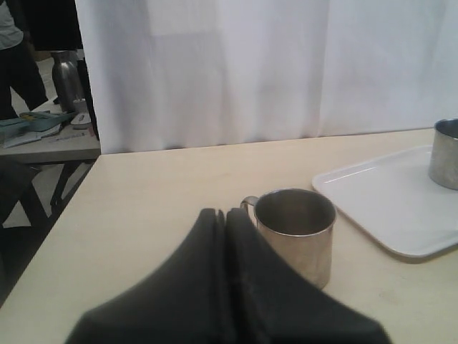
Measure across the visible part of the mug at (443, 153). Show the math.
Real span ≈ 9.6 cm
Endpoints: (443, 120), (443, 185)
Span in the image = 185 - 120 = 65 px
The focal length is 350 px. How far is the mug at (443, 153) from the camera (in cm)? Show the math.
Distance from the camera = focal length * real span / span in the image = 350 * 9.6 / 65 = 51.7 cm
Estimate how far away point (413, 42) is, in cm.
60.1
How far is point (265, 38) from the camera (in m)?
0.59
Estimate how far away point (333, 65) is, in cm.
61.6
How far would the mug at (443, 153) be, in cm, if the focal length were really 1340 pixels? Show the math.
Distance from the camera = focal length * real span / span in the image = 1340 * 9.6 / 65 = 197.9 cm
